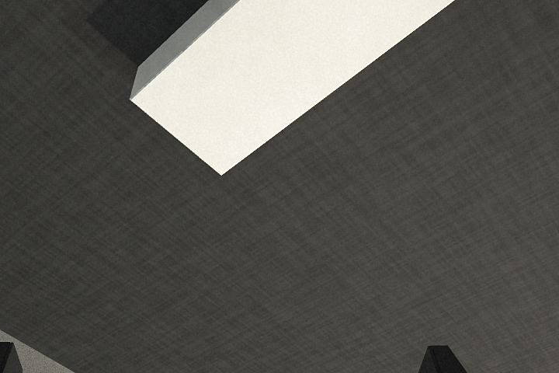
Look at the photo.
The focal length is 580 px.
**Question:** Left or right of the gripper: the spot at column 296, row 63? Format: JSON
**Answer:** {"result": "right"}

**Question:** Give the lateral move that would center the gripper on the box at column 263, row 66. I need it in cm. Format: JSON Count right as positive.
**Answer:** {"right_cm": 2.3}

**Question:** From the jaws, how far left or right is the spot at column 448, row 203? I need it in cm. Format: JSON Count right as positive.
**Answer:** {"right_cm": 18.0}

**Question:** Which way should I jog the tool to line it up with the spot at column 398, row 283, left or right? Format: JSON
**Answer:** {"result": "right"}

